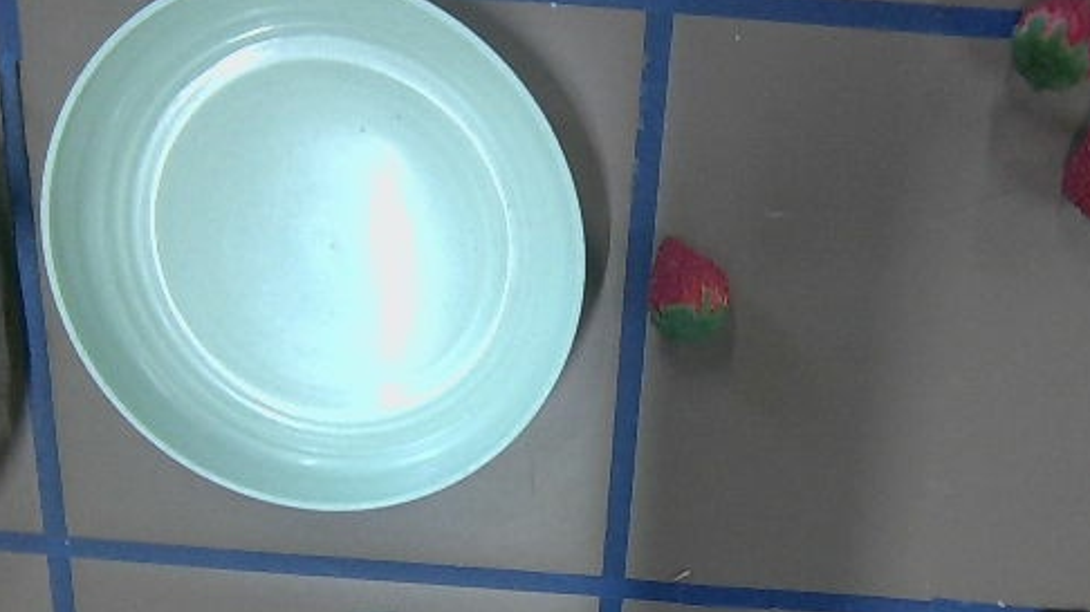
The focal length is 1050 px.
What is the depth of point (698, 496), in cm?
43.3
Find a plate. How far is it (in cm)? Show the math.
Position in the image: (315, 216)
Endpoints: (112, 38), (513, 439)
Size in pixels = sqrt((513 - 112)^2 + (439 - 38)^2) = 567 px
True size: about 19.6 cm
Depth = focal length * true size / size in pixels = 1050 * 19.6 / 567 = 36.3 cm
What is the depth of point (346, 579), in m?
0.448
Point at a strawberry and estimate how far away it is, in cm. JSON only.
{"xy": [1061, 34], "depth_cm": 34.7}
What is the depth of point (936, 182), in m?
0.392
